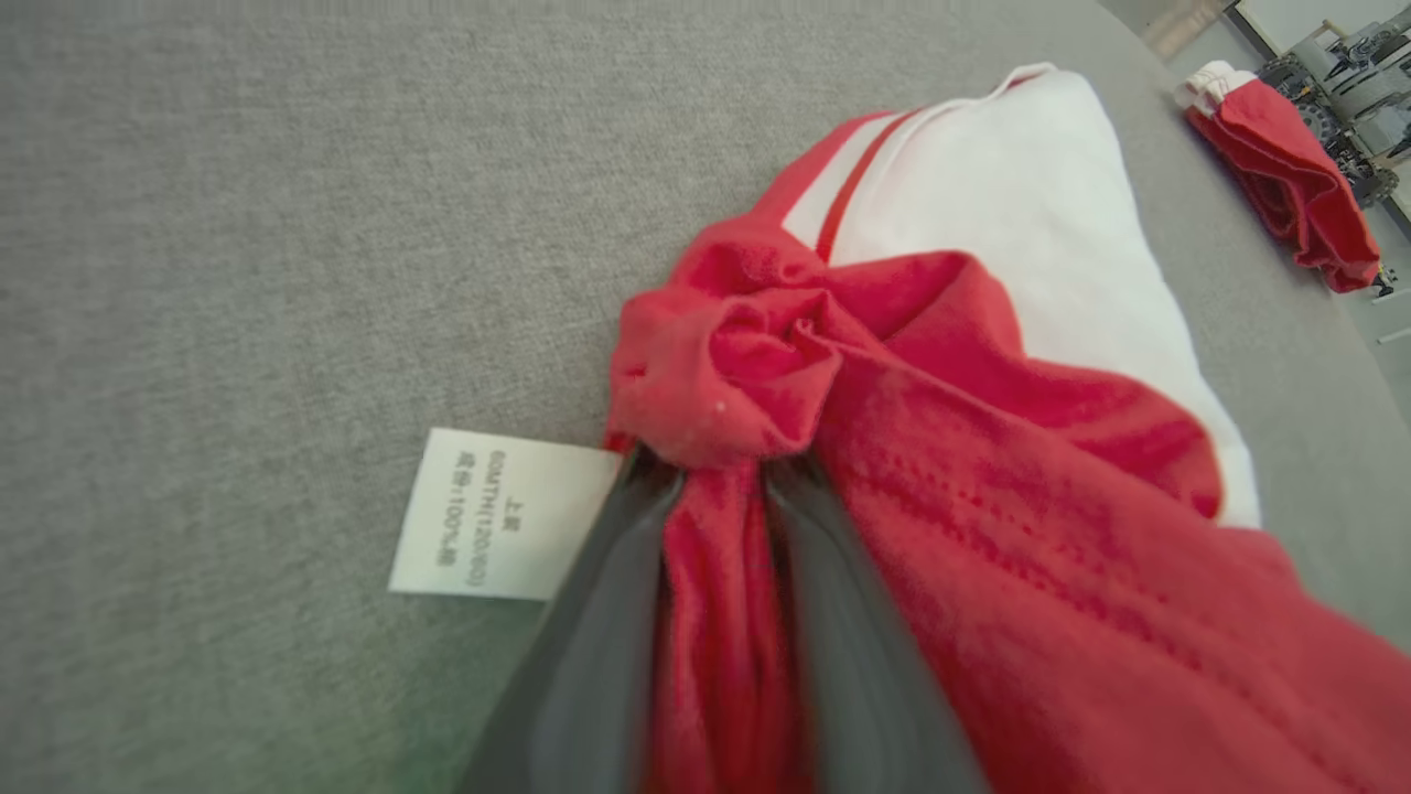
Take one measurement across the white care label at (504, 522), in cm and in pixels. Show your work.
Real span ≈ 2.6 cm
Opposite edges: (494, 597), (516, 437)
Apparent span = √((516 − 494)² + (597 − 437)²) = 162 px
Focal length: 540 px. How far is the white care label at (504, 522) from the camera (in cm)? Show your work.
Distance from the camera = focal length × real span / apparent span = 540 × 2.6 / 162 = 8.7 cm
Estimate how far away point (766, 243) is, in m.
0.102
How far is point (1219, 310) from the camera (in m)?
0.240
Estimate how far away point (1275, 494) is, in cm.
20.4
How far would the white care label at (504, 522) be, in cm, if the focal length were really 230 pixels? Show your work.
Distance from the camera = focal length × real span / apparent span = 230 × 2.6 / 162 = 3.7 cm
